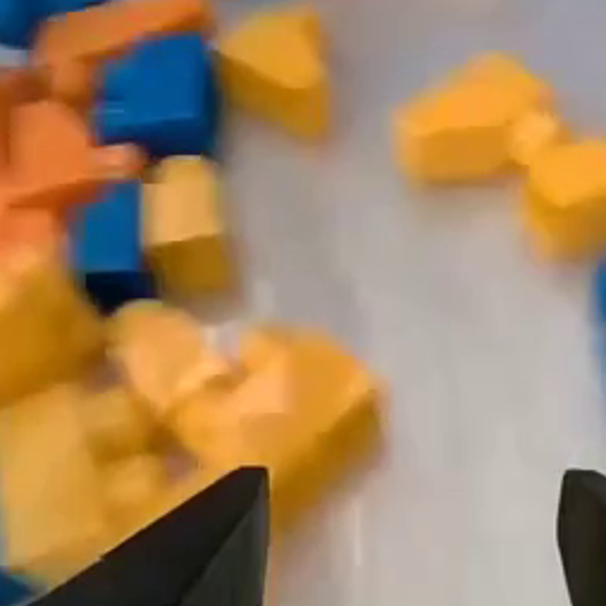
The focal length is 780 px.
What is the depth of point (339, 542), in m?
0.28
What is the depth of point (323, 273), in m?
0.34
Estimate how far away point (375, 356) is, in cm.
31.6
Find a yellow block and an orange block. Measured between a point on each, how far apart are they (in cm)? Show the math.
Yellow block: pixel (270, 53), depth ≈ 38.0 cm
Orange block: pixel (94, 32), depth ≈ 41.1 cm
Gap across the image ≈ 10.0 cm
Depth gap = 41.1 − 38.0 = 3.1 cm
Total distance = √(gap across the image² + depth gap²) = √(10.0² + 3.1²) = 10.5 cm
